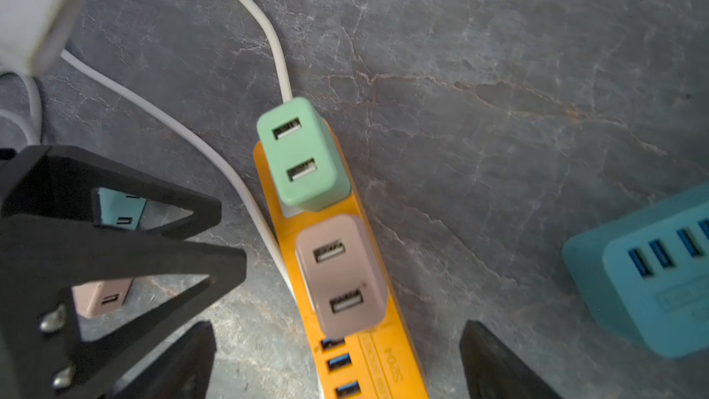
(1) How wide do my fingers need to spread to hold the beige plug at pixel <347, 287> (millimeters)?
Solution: 28 mm.
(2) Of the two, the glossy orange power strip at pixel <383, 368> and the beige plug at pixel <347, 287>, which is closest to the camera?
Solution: The beige plug.
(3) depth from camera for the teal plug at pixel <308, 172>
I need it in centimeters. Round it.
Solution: 12 cm.
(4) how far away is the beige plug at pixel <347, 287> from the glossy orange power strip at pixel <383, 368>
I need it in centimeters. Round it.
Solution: 7 cm.
